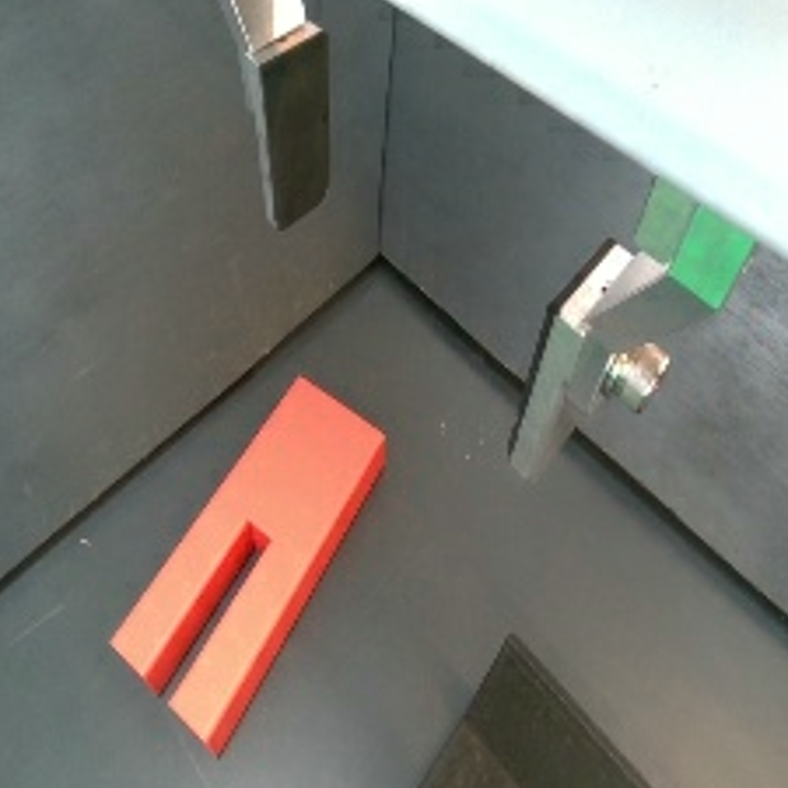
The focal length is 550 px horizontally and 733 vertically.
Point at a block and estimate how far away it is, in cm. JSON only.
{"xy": [309, 467], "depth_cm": 30.6}
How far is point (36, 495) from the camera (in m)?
0.30
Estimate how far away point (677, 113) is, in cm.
6.1
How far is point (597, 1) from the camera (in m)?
0.07
